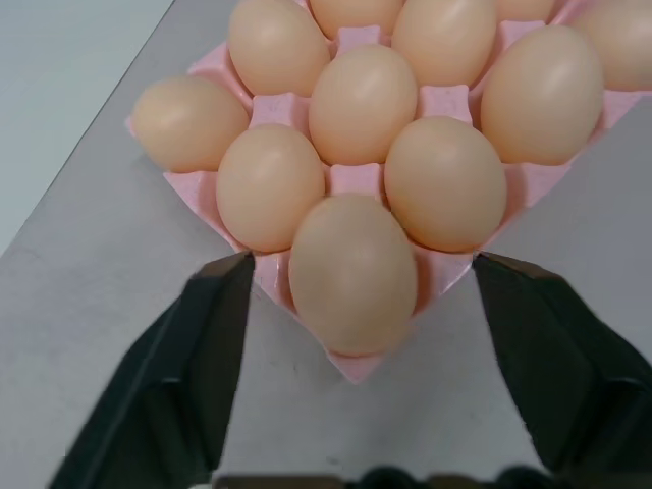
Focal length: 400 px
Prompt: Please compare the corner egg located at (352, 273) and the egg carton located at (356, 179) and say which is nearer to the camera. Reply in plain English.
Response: Comparing the corner egg located at (352, 273) and the egg carton located at (356, 179), the smaller distance from the camera belongs to the corner egg.

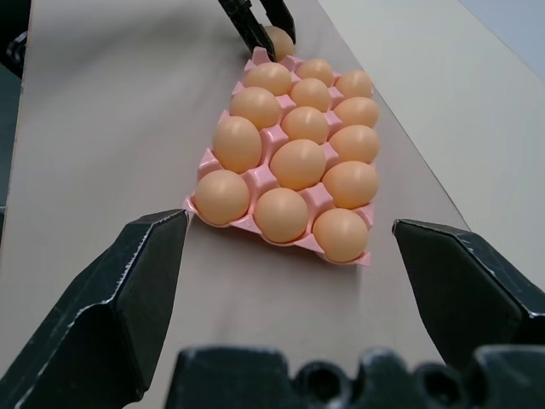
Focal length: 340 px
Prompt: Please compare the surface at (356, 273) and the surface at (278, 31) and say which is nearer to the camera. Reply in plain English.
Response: Comparing the surface at (356, 273) and the surface at (278, 31), the smaller distance from the camera belongs to the surface at (356, 273).

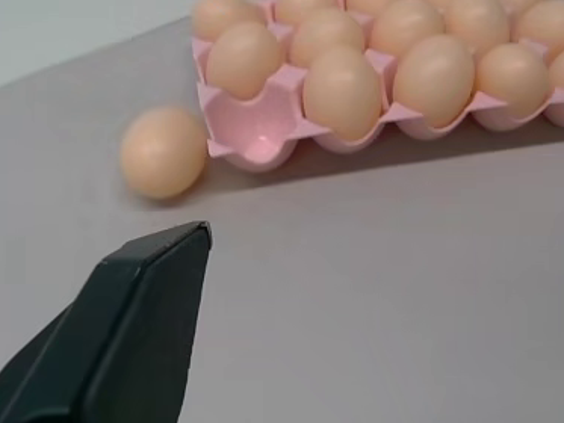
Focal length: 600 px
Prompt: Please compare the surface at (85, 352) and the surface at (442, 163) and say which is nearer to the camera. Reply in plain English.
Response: Comparing the surface at (85, 352) and the surface at (442, 163), the smaller distance from the camera belongs to the surface at (85, 352).

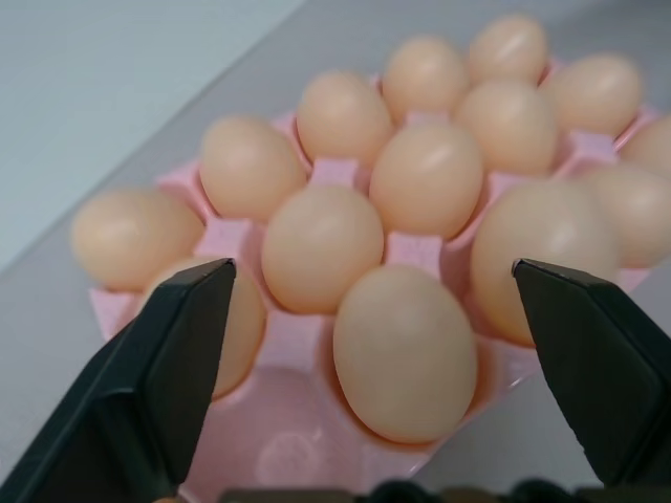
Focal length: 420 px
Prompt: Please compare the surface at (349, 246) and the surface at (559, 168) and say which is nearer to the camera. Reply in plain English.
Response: Comparing the surface at (349, 246) and the surface at (559, 168), the smaller distance from the camera belongs to the surface at (349, 246).

